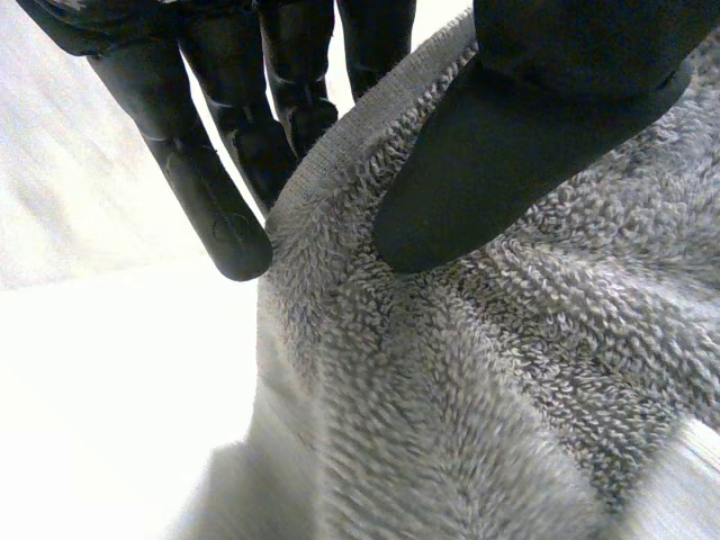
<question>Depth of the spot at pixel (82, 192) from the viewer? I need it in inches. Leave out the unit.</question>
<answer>20.1</answer>
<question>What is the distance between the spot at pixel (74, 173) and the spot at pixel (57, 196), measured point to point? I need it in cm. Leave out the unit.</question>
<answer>3.1</answer>
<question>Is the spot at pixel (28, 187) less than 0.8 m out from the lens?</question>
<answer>Yes</answer>
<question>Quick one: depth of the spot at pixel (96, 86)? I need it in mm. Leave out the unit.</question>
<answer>494</answer>
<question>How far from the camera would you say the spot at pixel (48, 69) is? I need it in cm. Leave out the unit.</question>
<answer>45.9</answer>
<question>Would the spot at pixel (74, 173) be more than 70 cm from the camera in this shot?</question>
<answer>No</answer>
